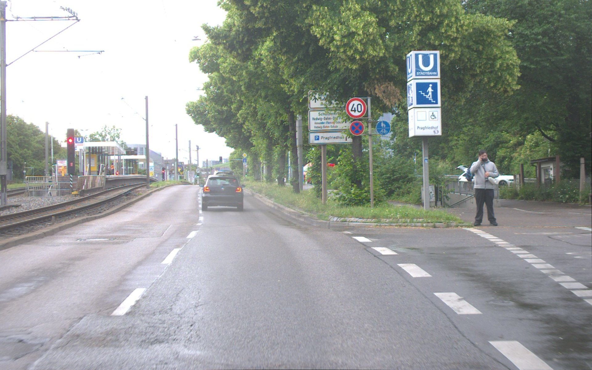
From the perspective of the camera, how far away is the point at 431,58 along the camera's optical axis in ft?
87.6

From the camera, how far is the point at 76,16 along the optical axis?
40.6 metres

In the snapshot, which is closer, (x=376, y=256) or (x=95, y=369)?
(x=95, y=369)

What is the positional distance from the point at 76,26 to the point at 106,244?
2265 cm

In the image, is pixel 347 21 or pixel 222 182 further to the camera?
pixel 222 182

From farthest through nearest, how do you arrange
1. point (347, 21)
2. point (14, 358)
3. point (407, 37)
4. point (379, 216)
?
point (407, 37) > point (347, 21) > point (379, 216) > point (14, 358)

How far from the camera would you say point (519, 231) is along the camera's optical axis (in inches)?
884

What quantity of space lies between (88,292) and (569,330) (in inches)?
216

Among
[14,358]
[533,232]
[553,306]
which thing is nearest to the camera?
[14,358]

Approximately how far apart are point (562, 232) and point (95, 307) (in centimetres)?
1333

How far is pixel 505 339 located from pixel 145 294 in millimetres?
4443

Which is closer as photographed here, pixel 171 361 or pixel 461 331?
pixel 171 361

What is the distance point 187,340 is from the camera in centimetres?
910

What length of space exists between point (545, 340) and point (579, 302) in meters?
2.52

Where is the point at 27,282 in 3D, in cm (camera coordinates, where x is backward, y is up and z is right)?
(-1316, -126, -332)

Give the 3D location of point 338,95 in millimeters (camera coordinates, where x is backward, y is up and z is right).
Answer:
(-34111, 2765, 1434)

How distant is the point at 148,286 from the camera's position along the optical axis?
1270 centimetres

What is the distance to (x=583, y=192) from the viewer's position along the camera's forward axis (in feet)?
156

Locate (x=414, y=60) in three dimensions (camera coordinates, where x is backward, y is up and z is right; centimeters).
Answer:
(-3159, 360, 362)

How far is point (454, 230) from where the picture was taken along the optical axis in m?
23.0

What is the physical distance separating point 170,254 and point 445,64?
39.5 feet

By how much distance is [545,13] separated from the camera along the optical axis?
45.7 metres

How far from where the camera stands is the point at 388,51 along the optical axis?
29.3m
